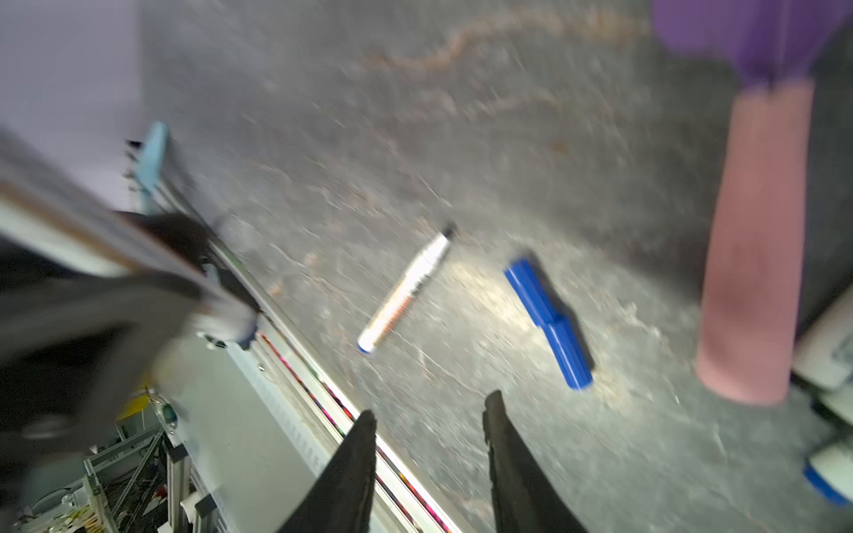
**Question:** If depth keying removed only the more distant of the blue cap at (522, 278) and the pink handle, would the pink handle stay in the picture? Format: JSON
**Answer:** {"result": "yes"}

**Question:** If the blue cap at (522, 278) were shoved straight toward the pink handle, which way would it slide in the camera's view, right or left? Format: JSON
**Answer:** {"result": "right"}

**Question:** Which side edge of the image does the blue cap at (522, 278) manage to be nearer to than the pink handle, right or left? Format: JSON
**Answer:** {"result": "left"}

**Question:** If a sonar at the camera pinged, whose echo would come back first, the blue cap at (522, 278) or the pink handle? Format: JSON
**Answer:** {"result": "the pink handle"}

